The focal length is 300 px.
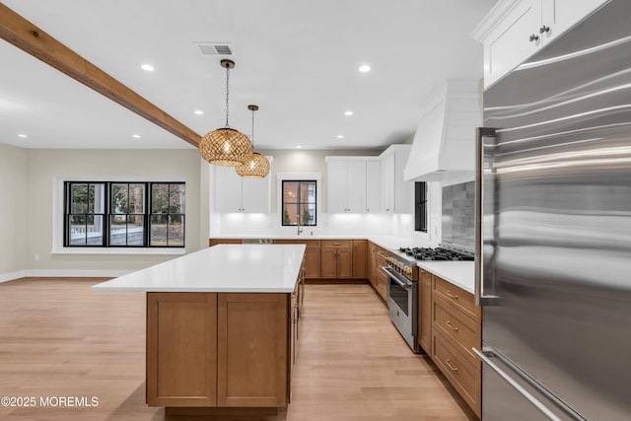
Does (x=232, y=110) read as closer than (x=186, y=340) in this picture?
No

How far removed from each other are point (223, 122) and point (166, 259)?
11.2 feet

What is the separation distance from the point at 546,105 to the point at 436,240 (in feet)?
10.5

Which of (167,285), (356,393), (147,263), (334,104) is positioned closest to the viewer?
(167,285)

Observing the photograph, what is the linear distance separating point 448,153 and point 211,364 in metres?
2.62

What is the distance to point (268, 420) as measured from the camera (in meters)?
2.01

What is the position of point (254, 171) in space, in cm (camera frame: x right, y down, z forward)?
(-76, -49, 381)

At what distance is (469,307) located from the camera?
1946 mm

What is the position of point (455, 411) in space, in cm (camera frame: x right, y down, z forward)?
(97, 140, 212)

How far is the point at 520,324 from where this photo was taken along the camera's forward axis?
1.26 meters

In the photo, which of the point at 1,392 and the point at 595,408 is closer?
the point at 595,408

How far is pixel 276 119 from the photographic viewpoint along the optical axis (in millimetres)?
4438

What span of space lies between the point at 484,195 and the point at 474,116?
6.25ft

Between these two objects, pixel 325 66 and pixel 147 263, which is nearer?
pixel 325 66

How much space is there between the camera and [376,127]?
15.9ft

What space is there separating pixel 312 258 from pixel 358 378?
330 centimetres

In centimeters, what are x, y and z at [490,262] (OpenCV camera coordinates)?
(81, 24, 141)

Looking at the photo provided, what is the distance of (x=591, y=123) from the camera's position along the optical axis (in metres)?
0.95

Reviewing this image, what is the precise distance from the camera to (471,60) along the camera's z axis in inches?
106

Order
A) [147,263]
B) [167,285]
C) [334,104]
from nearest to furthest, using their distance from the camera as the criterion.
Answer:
1. [167,285]
2. [334,104]
3. [147,263]

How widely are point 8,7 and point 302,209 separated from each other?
4.96 metres

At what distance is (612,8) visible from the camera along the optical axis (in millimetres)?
909

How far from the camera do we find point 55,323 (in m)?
3.70
